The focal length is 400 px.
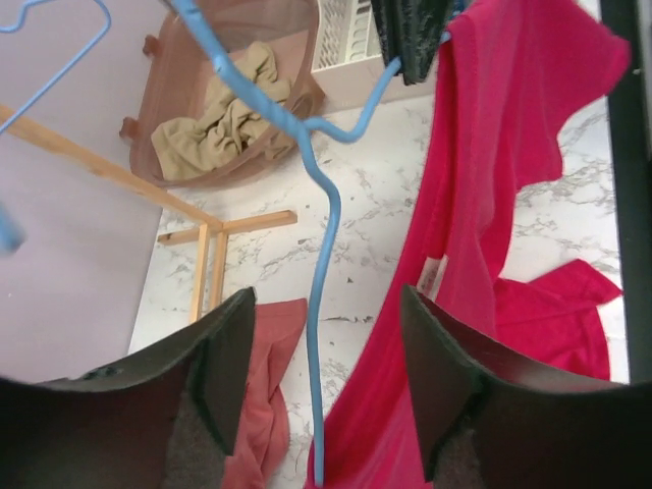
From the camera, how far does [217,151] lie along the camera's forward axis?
624mm

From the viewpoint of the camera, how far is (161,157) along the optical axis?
0.671 meters

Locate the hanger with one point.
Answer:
(314,337)

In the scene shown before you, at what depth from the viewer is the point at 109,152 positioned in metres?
0.657

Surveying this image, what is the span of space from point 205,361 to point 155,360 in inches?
0.43

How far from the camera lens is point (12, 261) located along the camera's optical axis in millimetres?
538

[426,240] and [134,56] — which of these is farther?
[134,56]

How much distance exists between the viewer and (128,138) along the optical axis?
678mm

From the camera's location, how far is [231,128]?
63.3 centimetres

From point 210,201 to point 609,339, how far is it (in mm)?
601

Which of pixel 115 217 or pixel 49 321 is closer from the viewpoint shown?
pixel 49 321

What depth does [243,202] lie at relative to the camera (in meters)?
0.662

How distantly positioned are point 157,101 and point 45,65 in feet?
0.551

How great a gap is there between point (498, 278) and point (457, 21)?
0.330 metres

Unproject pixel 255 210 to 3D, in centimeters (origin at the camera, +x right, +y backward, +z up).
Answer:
(-12.4, -64.6, 5.7)

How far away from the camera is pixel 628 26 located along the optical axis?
47.5 cm

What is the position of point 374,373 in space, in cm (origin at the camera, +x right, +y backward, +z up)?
(1.9, -18.0, -5.8)

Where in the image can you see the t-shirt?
(479,182)

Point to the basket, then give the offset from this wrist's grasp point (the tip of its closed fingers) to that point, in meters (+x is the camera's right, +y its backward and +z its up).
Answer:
(164, 113), offset (-0.297, -0.559, 0.255)

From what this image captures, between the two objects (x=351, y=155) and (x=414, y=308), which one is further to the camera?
(x=351, y=155)
